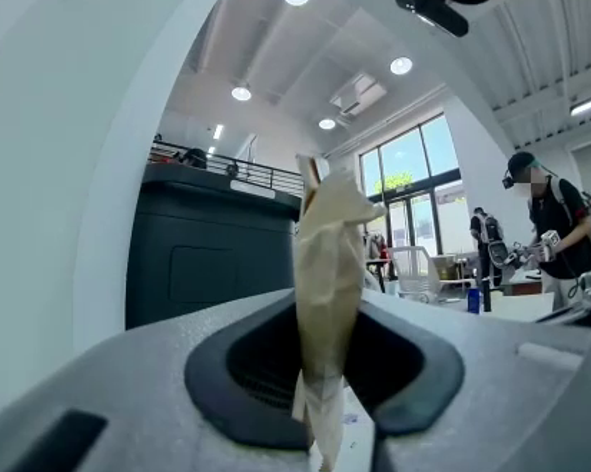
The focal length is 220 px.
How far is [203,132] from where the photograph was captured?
5087mm

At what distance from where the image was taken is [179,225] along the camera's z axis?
0.46m

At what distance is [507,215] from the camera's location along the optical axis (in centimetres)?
312.3

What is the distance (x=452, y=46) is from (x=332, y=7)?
120.36 inches

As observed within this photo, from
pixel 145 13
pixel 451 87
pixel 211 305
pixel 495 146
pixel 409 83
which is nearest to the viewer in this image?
pixel 145 13

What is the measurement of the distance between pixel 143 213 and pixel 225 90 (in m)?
6.13

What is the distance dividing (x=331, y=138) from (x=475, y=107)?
5.50m

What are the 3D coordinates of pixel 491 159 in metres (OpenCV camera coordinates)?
(4.044, -1.374, 3.230)

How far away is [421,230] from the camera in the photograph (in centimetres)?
506.4

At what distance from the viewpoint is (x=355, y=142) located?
240.56 inches

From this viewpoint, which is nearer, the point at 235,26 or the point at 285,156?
the point at 235,26

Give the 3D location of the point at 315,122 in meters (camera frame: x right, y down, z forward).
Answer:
(0.603, -3.626, 6.250)

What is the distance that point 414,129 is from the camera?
4.92 meters

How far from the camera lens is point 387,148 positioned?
576.0 cm

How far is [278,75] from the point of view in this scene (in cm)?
451.0

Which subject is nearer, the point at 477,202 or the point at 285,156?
the point at 477,202

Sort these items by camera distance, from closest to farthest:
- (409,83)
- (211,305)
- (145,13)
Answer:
1. (145,13)
2. (211,305)
3. (409,83)

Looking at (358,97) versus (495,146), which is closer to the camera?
(495,146)

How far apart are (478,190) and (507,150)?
1095 mm

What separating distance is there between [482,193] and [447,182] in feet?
3.26

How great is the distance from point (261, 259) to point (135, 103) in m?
0.46

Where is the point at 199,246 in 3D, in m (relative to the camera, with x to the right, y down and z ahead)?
(-0.218, 0.030, 0.488)

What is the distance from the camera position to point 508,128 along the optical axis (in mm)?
2185
